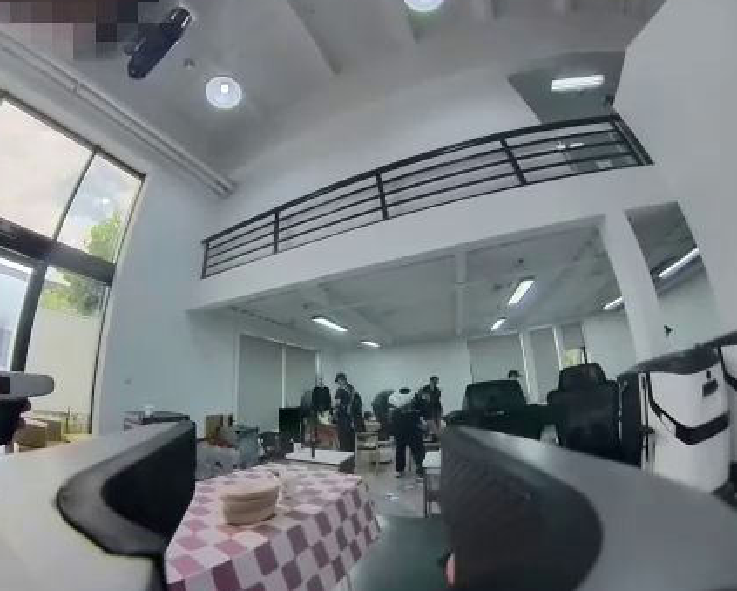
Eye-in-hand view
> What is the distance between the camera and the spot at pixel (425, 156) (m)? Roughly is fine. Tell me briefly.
From the viewpoint of this photo, the spot at pixel (425, 156) is 2.8 m away.
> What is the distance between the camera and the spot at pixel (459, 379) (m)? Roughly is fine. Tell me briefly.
From the viewpoint of this photo, the spot at pixel (459, 379) is 6.0 m away.
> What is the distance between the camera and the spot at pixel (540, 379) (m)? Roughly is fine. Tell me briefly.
From the viewpoint of this photo, the spot at pixel (540, 379) is 5.8 m away.
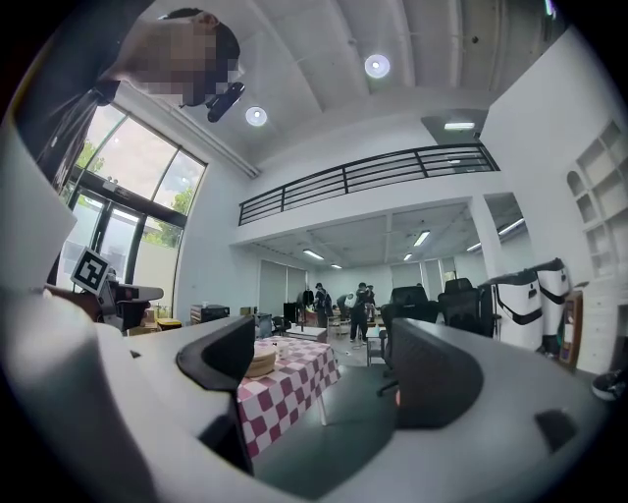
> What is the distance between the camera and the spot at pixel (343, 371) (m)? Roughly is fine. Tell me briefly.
From the viewpoint of this photo, the spot at pixel (343, 371) is 1.6 m away.
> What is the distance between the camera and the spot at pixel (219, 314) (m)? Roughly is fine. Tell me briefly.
From the viewpoint of this photo, the spot at pixel (219, 314) is 2.2 m away.
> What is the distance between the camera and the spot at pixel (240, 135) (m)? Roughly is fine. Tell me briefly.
From the viewpoint of this photo, the spot at pixel (240, 135) is 3.6 m away.
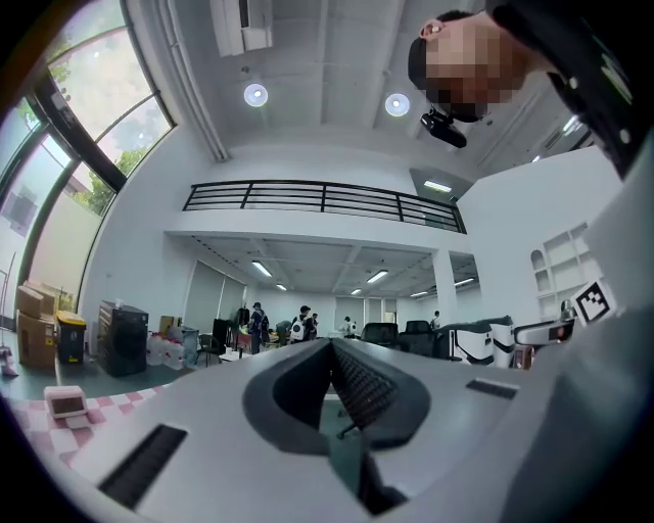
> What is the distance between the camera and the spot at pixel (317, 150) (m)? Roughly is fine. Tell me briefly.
From the viewpoint of this photo, the spot at pixel (317, 150) is 3.1 m away.
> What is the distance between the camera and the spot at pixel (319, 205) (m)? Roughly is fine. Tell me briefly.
From the viewpoint of this photo, the spot at pixel (319, 205) is 2.6 m away.
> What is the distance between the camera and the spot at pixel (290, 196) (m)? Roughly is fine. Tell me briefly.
From the viewpoint of this photo, the spot at pixel (290, 196) is 2.7 m away.
